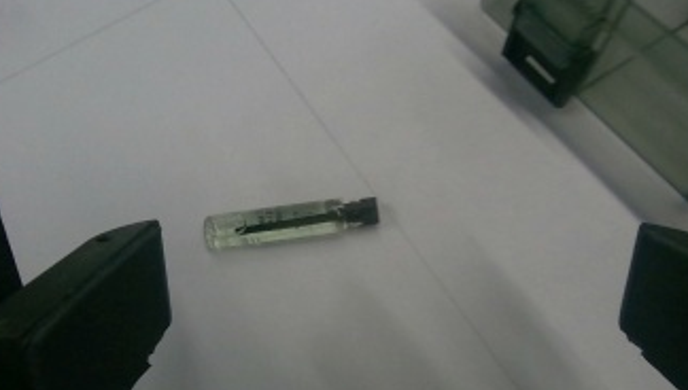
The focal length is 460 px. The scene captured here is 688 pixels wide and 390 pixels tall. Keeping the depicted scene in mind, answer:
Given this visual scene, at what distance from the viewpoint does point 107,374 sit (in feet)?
0.228

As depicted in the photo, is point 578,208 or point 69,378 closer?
point 69,378

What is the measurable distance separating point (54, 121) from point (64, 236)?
0.156 feet

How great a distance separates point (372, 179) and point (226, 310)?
0.060 meters

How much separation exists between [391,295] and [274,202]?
0.155ft

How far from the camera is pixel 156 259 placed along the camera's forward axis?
0.087 m

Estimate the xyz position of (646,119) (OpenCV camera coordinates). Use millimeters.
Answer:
(84, -21, 127)

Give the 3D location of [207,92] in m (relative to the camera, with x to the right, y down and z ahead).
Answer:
(-0.049, -0.037, 0.169)

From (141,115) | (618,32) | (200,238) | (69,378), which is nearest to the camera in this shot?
(69,378)

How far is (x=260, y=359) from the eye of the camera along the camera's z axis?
128mm

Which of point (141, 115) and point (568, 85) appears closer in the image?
point (568, 85)

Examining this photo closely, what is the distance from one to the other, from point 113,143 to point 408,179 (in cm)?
10.4

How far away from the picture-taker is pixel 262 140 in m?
0.157

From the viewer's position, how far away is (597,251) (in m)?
0.130

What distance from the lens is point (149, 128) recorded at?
0.165 m

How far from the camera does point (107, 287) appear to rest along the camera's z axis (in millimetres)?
70

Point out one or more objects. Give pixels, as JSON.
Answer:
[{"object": "small clear vial", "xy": [287, 221]}]

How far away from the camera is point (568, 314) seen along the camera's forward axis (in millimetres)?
124
